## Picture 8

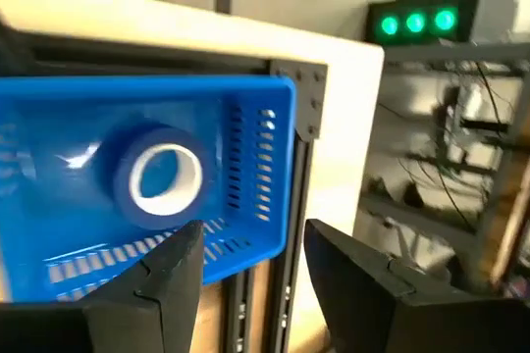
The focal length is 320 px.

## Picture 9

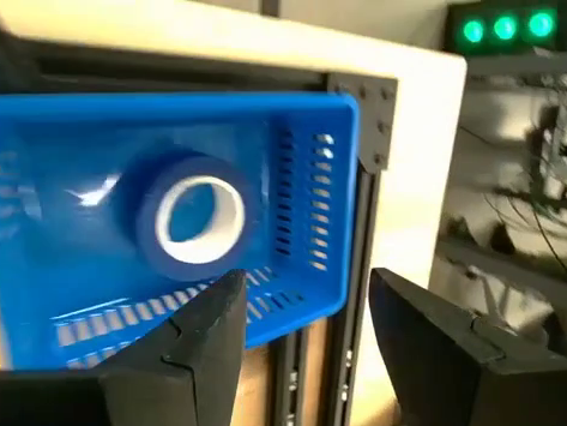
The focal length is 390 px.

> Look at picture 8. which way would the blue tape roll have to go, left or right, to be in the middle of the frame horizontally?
Right
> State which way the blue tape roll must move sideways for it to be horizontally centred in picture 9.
Right
